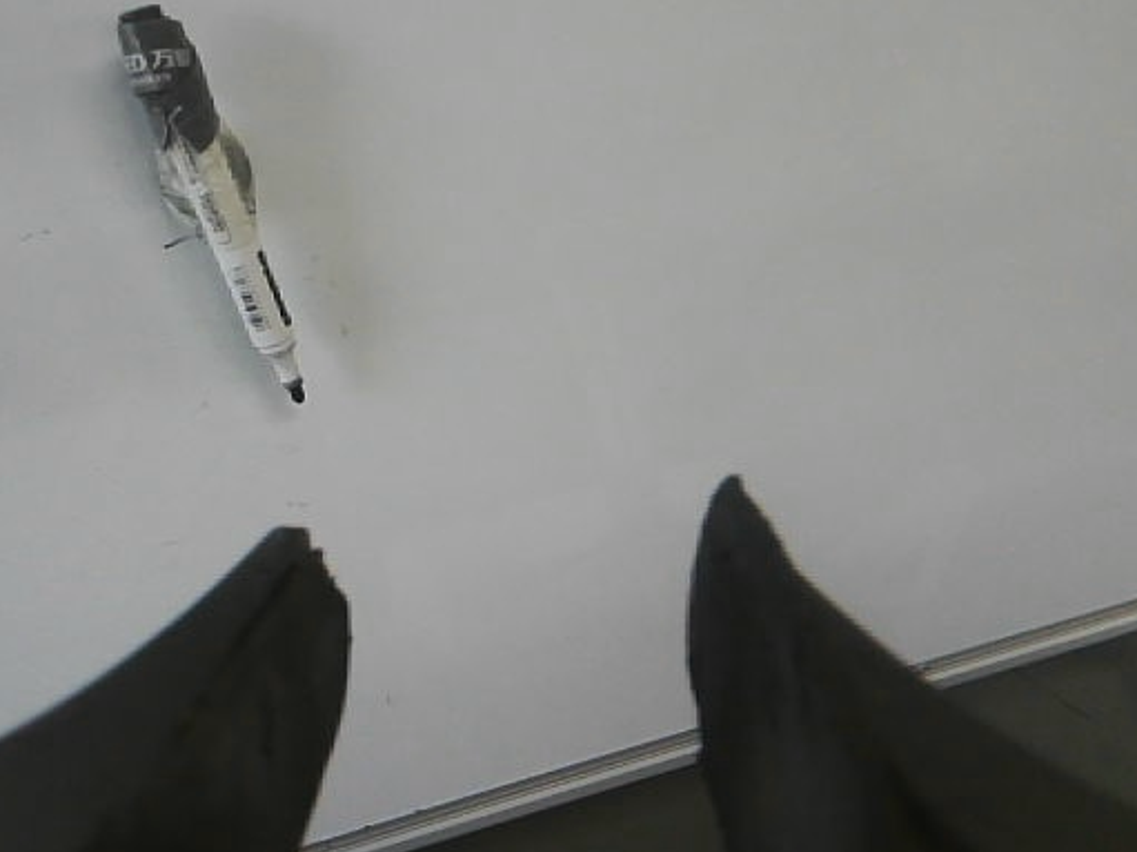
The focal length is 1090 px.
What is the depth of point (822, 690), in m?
0.081
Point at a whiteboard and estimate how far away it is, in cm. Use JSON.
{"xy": [811, 183], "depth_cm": 42.0}
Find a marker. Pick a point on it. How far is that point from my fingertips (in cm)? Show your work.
Where the fingertips would meet: pixel (513, 671), depth ≈ 11.6 cm
Marker: pixel (208, 181), depth ≈ 33.8 cm
Ahead = object depth − fingertip depth = 33.8 − 11.6 = 22.2 cm
Right of the fingertips ≈ -9.5 cm
Down from the fingertips ≈ -8.8 cm
Total distance = √(ahead² + right² + down²) = √(22.2² + (-9.5)² + (-8.8)²) = 25.7 cm
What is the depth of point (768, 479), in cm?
45.9
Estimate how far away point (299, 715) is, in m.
0.098
